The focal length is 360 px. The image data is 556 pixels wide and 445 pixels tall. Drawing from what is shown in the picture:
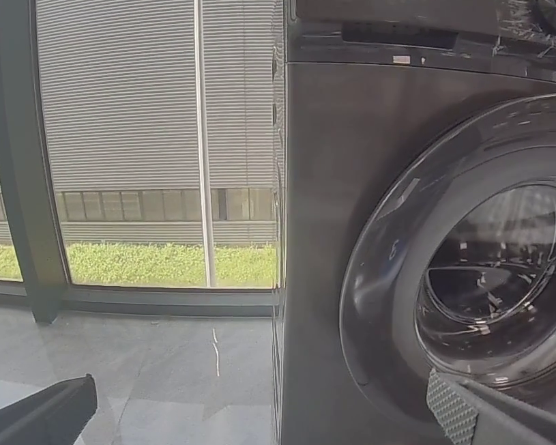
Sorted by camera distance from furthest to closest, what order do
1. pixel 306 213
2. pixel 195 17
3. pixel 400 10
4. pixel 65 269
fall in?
1. pixel 65 269
2. pixel 195 17
3. pixel 306 213
4. pixel 400 10

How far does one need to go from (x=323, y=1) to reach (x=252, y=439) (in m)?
0.778

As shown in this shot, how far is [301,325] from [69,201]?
0.931m

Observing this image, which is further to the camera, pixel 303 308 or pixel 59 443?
pixel 303 308

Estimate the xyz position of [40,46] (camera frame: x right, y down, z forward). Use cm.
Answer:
(-69.5, -51.4, 83.5)

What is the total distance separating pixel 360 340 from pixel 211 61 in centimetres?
80.6

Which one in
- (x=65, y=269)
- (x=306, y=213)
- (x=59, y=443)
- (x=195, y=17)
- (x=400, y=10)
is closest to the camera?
(x=59, y=443)

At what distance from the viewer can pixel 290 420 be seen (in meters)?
0.484

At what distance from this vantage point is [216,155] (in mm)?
987

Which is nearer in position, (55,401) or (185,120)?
(55,401)

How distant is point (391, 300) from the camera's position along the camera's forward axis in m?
0.374

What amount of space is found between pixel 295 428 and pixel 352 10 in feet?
1.776

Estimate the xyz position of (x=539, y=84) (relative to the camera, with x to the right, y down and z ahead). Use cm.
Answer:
(29.3, -14.7, 32.6)

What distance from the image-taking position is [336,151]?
346mm

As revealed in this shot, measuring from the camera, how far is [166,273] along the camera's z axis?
112.1 centimetres

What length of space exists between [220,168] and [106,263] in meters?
0.510

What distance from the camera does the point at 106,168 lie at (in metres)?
0.984

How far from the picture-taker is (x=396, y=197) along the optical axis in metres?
0.335

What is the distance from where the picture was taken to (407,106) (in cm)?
33.2

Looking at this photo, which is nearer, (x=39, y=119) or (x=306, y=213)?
(x=306, y=213)

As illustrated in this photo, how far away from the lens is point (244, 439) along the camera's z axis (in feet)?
2.247

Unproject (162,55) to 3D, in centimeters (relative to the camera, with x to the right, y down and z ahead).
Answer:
(-31.4, -45.7, 87.7)

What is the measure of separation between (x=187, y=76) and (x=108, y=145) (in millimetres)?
312
